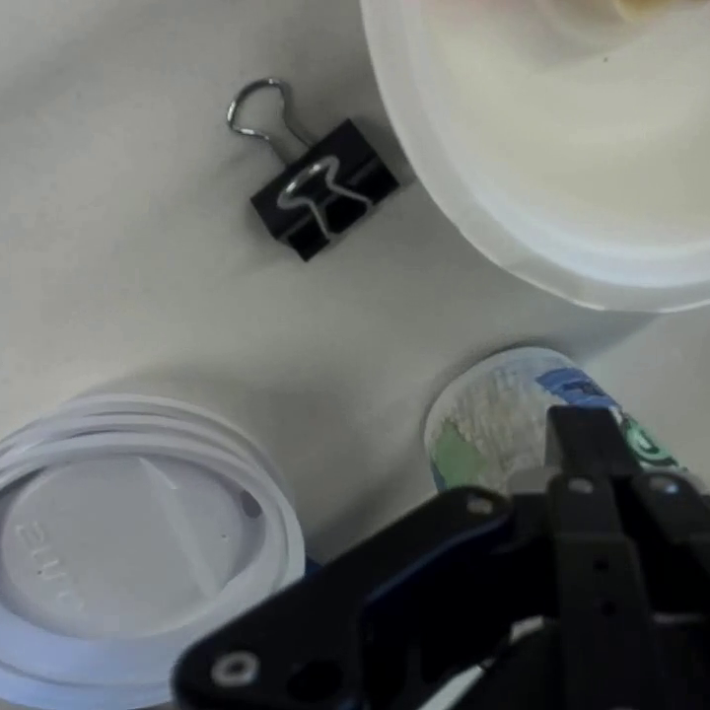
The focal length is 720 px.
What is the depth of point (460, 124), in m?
0.140
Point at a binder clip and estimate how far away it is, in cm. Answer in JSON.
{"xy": [334, 183], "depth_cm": 16.5}
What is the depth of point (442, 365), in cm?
22.8
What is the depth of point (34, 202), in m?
0.165
